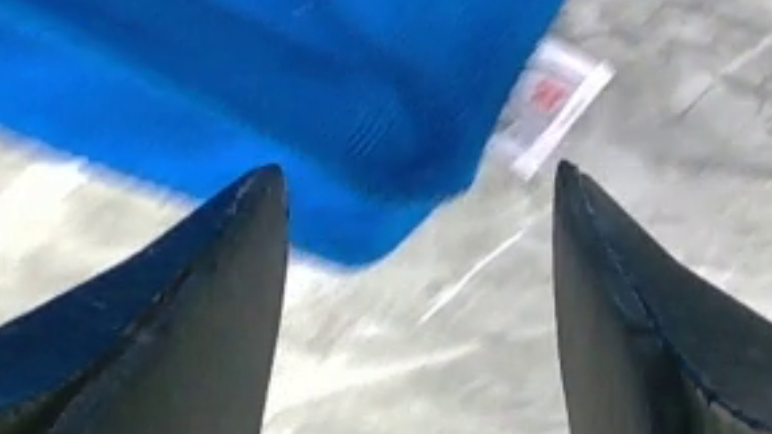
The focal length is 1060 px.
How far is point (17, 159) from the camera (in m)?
0.209
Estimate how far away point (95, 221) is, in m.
0.217
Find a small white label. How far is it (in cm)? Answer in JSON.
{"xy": [553, 105], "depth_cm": 21.4}
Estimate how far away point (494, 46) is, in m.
0.205
